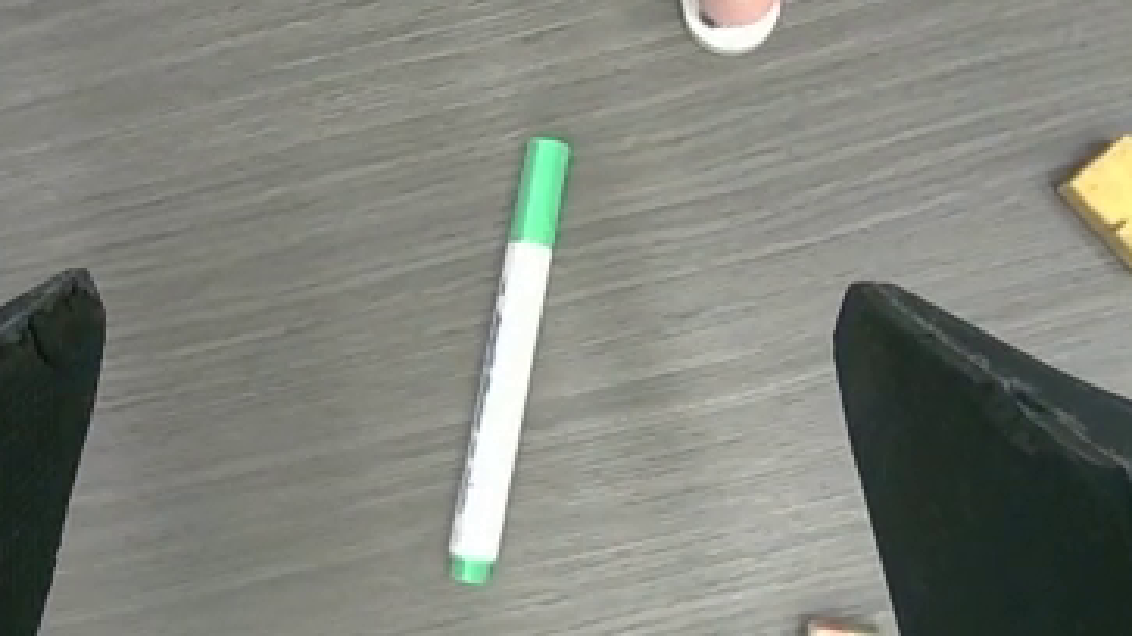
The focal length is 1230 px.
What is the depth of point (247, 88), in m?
0.368
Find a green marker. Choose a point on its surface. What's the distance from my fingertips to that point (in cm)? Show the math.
Where the fingertips would meet: pixel (480, 300), depth ≈ 14.9 cm
Green marker: pixel (544, 176), depth ≈ 34.4 cm
Forward = object depth - fingertip depth = 34.4 - 14.9 = 19.5 cm
Right of the fingertips ≈ 1.3 cm
Down from the fingertips ≈ -1.1 cm
Straight-line distance = √(forward² + right² + down²) = √(19.5² + 1.3² + (-1.1)²) = 19.6 cm
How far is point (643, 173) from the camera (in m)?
0.351
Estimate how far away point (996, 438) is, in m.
0.106
